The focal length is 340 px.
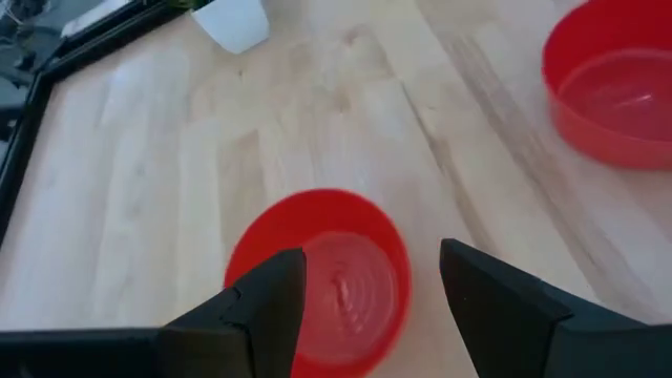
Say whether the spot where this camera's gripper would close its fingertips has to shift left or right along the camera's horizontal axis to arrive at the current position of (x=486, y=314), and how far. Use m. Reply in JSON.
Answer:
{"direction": "right", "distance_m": 0.024}

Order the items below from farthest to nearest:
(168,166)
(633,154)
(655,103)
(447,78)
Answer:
(168,166)
(447,78)
(655,103)
(633,154)

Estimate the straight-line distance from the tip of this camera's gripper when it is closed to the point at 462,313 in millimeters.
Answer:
33

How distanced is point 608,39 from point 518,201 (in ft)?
0.431

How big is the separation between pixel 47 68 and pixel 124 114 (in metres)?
0.232

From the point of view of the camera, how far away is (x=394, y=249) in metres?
0.224

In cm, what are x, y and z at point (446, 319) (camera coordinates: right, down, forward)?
(6.6, 7.8, 20.6)

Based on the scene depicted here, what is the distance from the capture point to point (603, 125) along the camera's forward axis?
0.222m

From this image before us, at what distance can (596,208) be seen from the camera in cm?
20.4

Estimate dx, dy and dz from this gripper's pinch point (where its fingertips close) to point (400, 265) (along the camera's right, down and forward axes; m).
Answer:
(0.030, 0.028, 0.111)

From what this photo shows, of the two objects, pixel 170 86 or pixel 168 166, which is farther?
pixel 170 86

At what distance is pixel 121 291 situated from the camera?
12.03 inches

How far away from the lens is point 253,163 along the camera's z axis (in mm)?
319

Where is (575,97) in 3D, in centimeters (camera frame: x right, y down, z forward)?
(16.7, -6.7, 23.7)

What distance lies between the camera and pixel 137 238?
0.328 m

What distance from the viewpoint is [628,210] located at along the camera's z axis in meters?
0.198

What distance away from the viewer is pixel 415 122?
27.7 centimetres

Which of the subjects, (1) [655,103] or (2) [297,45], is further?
(2) [297,45]

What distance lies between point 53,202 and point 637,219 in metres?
0.557

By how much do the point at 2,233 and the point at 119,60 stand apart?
0.921 feet

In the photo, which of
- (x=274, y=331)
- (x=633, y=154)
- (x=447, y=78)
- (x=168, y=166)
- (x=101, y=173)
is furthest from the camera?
(x=101, y=173)

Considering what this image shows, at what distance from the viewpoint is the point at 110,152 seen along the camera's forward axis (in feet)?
1.343

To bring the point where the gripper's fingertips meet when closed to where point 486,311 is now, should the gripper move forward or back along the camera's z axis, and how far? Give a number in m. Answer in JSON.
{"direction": "back", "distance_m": 0.031}

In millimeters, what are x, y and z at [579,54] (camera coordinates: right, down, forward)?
(170, -98, 238)

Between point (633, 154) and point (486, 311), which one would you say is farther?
point (633, 154)

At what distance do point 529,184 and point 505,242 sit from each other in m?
0.044

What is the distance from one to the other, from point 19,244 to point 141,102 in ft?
0.706
